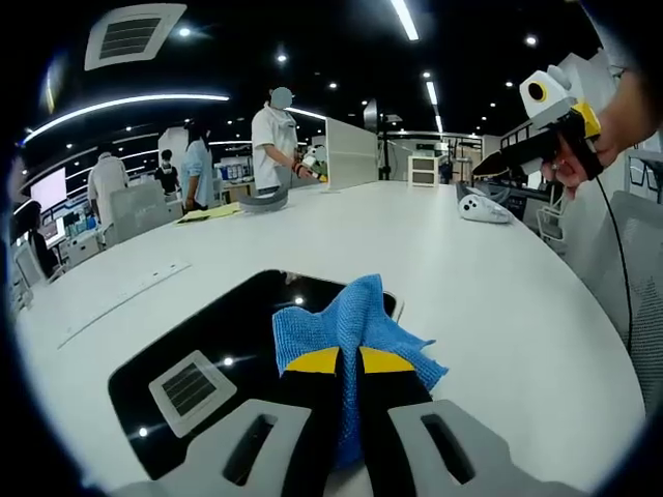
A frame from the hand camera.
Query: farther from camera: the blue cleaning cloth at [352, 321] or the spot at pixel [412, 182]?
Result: The spot at pixel [412, 182]
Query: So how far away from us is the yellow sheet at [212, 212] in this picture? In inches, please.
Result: 27.6 in
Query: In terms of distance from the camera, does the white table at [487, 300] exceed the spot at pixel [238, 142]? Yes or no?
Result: No
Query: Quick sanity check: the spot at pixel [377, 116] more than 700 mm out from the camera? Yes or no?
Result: Yes
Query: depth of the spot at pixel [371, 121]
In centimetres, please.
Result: 168.3 cm
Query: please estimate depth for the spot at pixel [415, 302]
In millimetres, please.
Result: 187 mm
